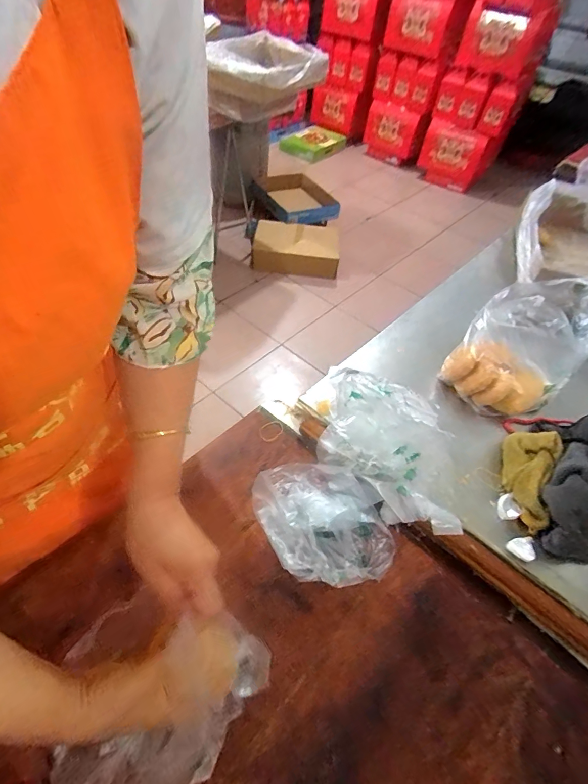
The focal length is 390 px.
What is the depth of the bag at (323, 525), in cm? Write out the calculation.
Opposite edges: (260, 525), (387, 526)
True size ≈ 16.7 cm
Size in the image = sqrt((387 - 260)^2 + (526 - 525)^2) = 127 px
Distance from the camera = focal length * true size / size in the image = 390 * 16.7 / 127 = 51.3 cm
